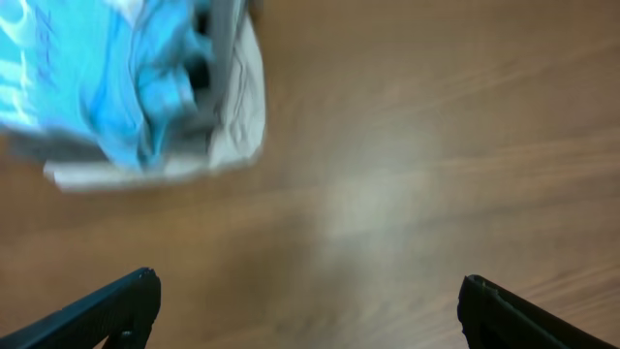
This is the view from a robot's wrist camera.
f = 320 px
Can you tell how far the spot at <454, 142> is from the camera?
42.0 centimeters from the camera.

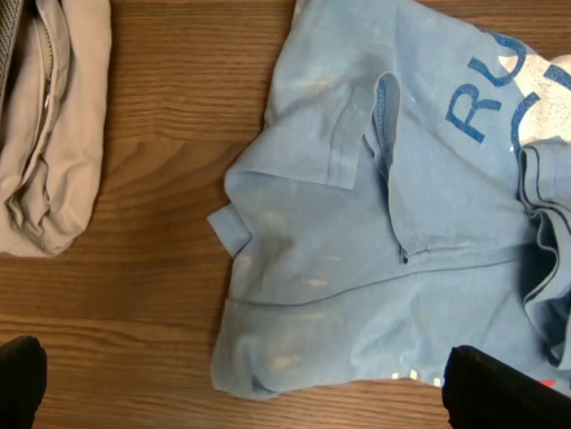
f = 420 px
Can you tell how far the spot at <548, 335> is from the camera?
27.4 centimeters from the camera.

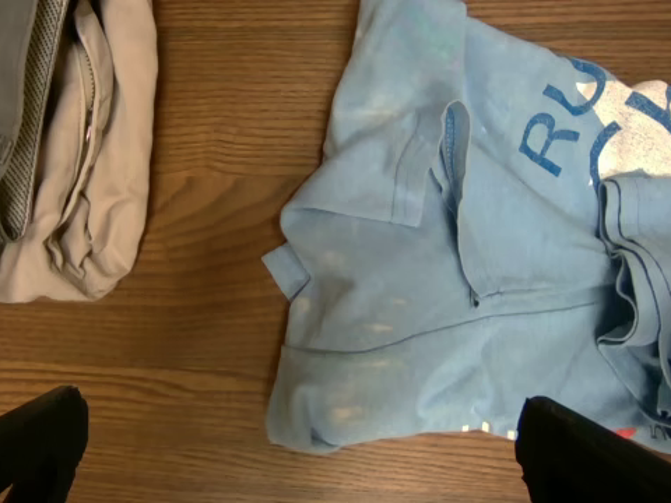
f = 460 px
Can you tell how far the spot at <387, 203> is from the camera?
24.9 centimeters from the camera.

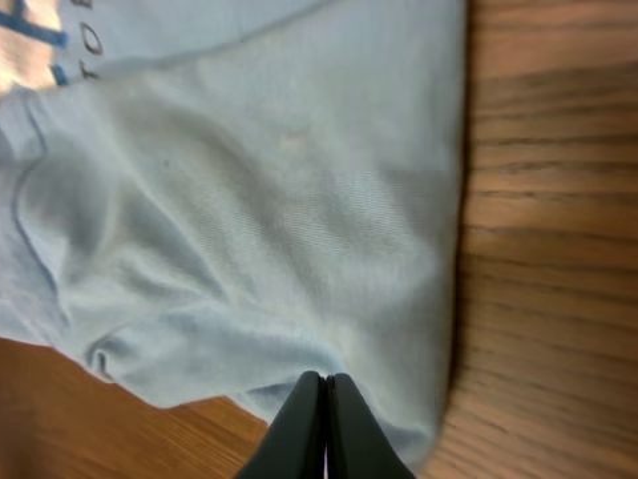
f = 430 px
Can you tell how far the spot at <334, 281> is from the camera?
15.3 centimeters from the camera.

